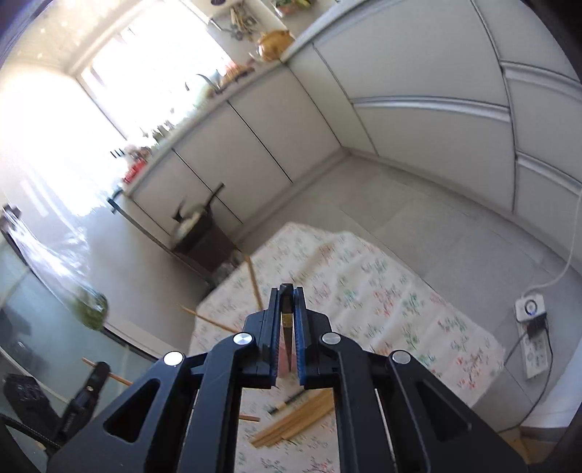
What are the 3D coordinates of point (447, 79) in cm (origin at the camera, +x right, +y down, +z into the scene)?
(39.9, -40.2, 33.9)

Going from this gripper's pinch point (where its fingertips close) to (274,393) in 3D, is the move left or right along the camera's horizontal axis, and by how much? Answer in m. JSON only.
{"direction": "left", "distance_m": 0.027}

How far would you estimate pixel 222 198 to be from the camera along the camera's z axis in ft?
4.255

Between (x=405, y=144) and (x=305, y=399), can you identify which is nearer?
(x=305, y=399)

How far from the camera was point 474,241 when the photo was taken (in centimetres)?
53.7

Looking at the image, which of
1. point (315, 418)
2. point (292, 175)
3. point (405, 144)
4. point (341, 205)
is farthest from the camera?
point (292, 175)

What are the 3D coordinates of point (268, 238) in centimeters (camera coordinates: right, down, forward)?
(-11.2, -1.4, 130.5)

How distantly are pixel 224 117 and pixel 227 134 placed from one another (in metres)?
0.103

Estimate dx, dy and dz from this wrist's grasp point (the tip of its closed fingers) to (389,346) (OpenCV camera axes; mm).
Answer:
(163, 133, 176)

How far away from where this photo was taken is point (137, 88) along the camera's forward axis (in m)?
1.250

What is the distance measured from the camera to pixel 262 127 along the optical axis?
45.60 inches

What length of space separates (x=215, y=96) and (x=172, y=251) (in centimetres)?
111.6

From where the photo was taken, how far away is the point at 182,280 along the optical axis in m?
1.127

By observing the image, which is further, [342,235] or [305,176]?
[305,176]

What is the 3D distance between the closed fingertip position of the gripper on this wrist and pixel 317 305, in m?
0.343

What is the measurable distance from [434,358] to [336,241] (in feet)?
1.190

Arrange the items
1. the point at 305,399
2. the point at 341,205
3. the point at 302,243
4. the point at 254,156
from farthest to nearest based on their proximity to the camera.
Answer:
the point at 254,156 > the point at 341,205 > the point at 302,243 > the point at 305,399

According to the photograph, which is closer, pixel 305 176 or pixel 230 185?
pixel 230 185

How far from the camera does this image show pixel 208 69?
49.34 inches

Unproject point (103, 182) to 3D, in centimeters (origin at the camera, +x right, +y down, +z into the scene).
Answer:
(-104.6, -33.3, 92.0)

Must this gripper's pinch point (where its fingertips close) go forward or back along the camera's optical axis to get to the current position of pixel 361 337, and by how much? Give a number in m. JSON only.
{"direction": "forward", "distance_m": 0.216}

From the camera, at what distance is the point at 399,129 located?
706 mm

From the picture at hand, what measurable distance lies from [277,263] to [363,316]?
304 mm

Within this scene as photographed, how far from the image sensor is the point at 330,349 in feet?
0.224

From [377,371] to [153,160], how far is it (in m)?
1.358

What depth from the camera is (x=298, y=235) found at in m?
0.647

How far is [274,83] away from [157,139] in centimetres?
106.5
